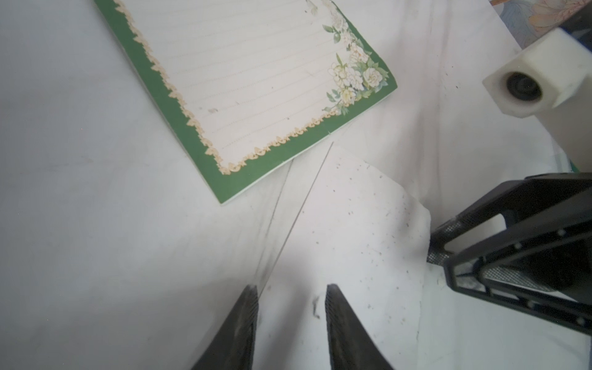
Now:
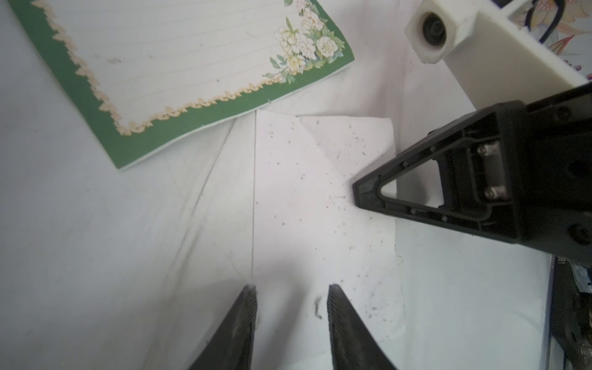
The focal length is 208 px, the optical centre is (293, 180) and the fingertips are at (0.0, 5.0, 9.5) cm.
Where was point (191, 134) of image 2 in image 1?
[275, 170]
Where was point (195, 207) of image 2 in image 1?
[268, 230]
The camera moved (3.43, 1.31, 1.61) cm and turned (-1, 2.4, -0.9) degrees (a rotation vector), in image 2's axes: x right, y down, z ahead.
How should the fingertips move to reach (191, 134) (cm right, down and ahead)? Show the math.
Same point in image 1: (275, 170)
Lens distortion: small
Without the rotation = (275, 170) rotated by (1, -2.4, 0.9) degrees = (266, 166)
Shift in x = 266 - 191 = 75 px
Pixels from centre = 266 - 293 = -27 px
Depth = (focal length * move right - pixels from centre * move ahead) / shift = (208 * 3.43 - (-27) * 1.61) / 75 = (713.44 - (-43.47)) / 75 = 756.91 / 75 = 10.1 cm
Right of the camera = (x - centre x) * depth / focal length = (191 - 293) * 10.1 / 208 = -5.0 cm
Down from the camera = (y - centre y) * depth / focal length = (134 - 180) * 10.1 / 208 = -2.2 cm
From the fingertips = (right, down, depth) - fingertips = (-5.0, -2.2, 10.1) - (0.0, 5.0, 9.5) = (-5.0, -7.2, 0.6) cm
Between the fingers? no
